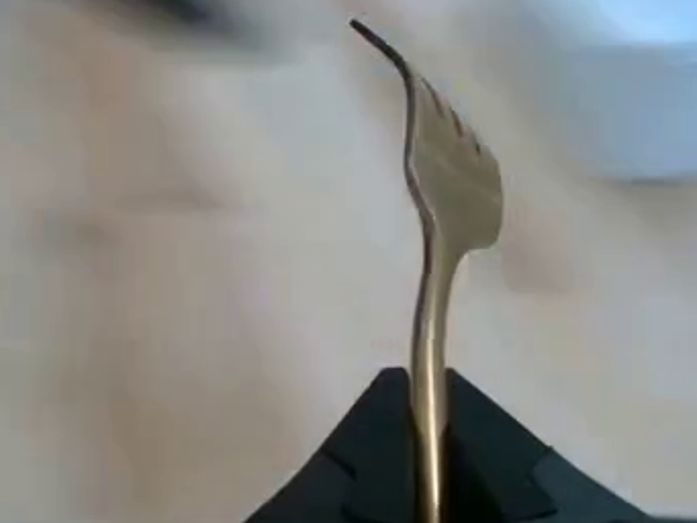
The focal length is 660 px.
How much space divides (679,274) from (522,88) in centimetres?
14.1

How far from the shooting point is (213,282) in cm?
27.9

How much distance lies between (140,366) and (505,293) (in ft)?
0.507

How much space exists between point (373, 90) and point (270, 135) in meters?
0.068

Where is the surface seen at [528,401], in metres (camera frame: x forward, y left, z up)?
(0.255, -0.069, -0.054)

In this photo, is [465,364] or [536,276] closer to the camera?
[465,364]

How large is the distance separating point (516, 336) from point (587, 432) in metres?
0.047

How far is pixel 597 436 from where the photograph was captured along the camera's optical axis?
0.813 ft

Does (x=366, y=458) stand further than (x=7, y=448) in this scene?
No

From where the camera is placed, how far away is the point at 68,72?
362 mm

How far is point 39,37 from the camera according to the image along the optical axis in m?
0.380

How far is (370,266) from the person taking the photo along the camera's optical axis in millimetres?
291

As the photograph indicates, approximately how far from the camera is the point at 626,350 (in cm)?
27.4

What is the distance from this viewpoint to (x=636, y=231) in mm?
317

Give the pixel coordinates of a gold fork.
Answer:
(444, 221)

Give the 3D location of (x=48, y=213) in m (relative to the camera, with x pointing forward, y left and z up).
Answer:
(0.297, 0.135, 0.021)

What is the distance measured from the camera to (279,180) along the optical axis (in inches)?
12.60

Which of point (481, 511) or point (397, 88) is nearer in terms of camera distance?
point (481, 511)
